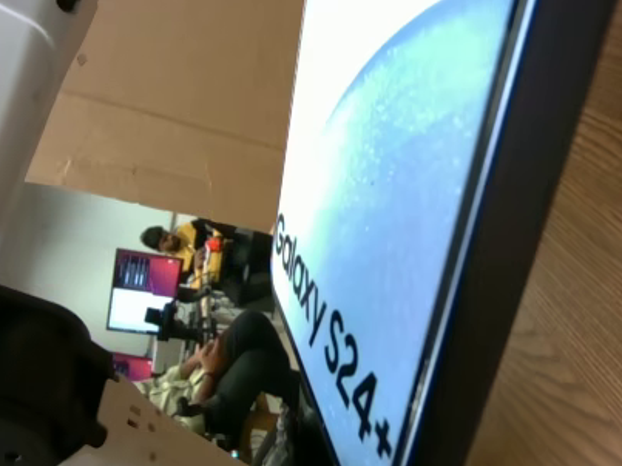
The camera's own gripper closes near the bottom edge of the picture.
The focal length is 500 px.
[request] In the eye-in-hand camera, how far vertically is the phone from the gripper's approach line?
1) up by 41 mm 2) down by 41 mm
[reply] 1
[request] Estimate how far the phone sits to the left or right of the gripper tips.
[reply] right by 7 mm
[request] Range to the phone?
1) 38 mm 2) 55 mm
[reply] 2
